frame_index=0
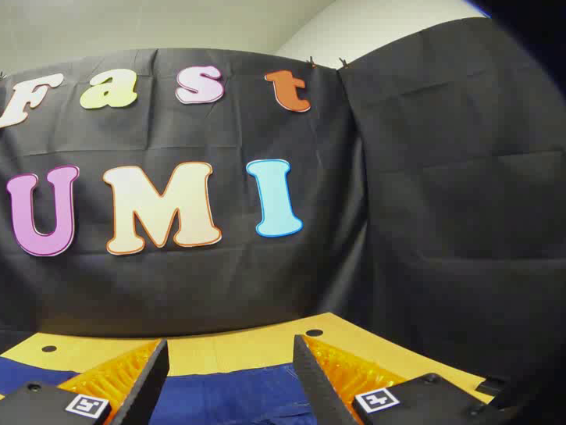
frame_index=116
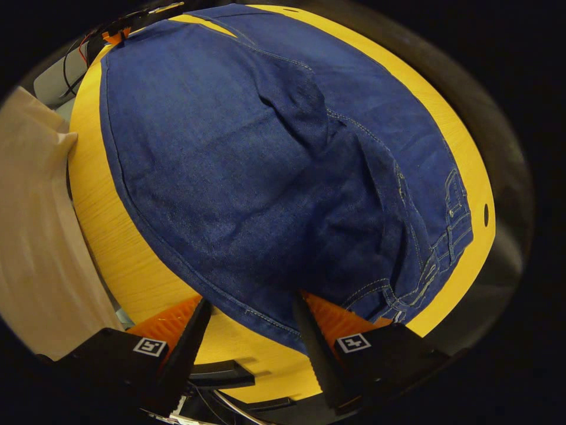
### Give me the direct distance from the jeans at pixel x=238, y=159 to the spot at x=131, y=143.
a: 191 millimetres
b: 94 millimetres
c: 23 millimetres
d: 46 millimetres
b

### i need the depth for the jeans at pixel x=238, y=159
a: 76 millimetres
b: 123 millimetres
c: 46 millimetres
b

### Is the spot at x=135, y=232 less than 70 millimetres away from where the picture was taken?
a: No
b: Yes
a

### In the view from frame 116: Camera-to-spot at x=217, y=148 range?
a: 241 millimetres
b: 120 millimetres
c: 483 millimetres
b

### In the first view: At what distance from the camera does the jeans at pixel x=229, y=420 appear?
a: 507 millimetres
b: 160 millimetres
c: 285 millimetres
c

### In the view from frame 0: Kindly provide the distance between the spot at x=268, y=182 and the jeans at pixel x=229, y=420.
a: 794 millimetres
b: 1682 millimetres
a

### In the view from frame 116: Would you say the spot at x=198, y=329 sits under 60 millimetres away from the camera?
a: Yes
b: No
b

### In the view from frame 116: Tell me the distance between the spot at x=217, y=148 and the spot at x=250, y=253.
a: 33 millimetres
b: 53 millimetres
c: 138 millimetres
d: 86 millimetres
d

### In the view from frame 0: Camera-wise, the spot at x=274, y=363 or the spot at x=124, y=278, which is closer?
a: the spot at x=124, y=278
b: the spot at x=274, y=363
b

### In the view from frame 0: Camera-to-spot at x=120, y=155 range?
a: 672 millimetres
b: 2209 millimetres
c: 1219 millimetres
a

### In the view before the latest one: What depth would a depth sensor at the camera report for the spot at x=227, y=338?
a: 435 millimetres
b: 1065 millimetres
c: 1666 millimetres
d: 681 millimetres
d

